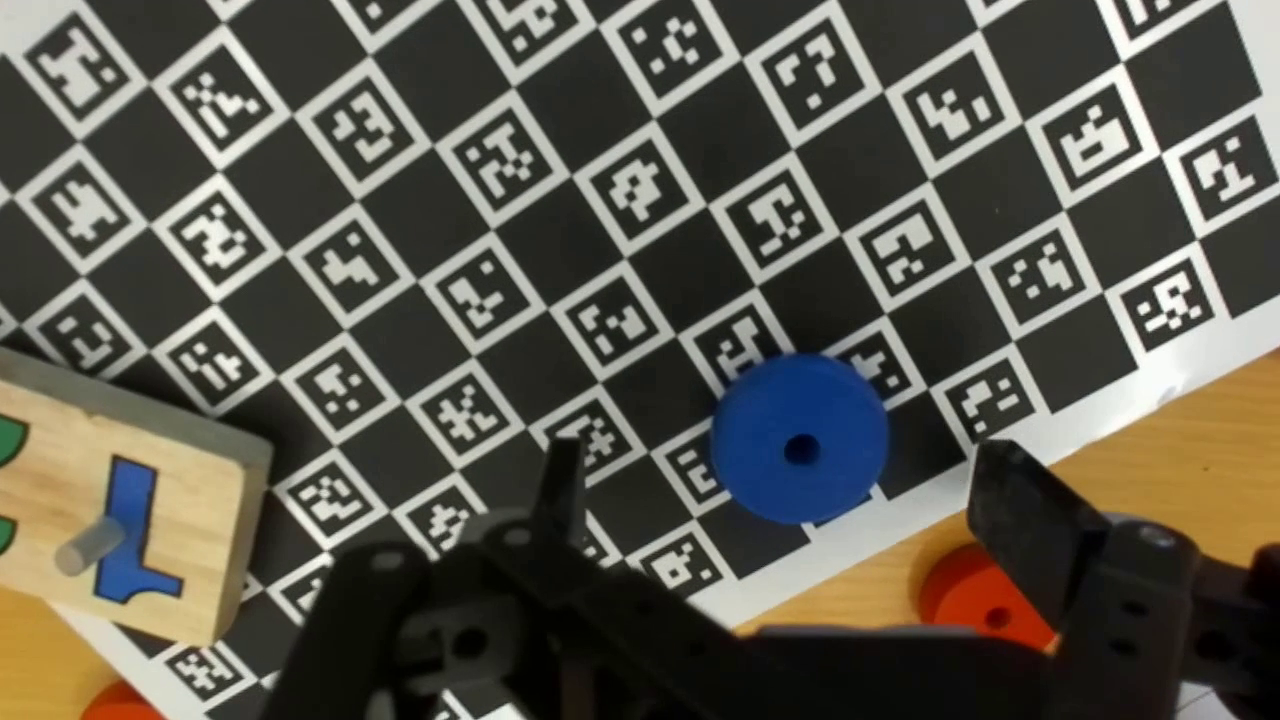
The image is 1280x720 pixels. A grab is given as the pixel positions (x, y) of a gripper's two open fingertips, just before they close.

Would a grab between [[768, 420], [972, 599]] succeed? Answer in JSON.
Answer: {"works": false, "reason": "finger_hits_object"}

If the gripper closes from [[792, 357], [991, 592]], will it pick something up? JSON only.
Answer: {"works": false, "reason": "finger_hits_object"}

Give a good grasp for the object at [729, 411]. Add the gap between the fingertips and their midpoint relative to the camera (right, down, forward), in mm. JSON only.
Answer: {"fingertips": [[670, 481], [926, 376]], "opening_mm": 60, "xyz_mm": [34, 15, 162]}

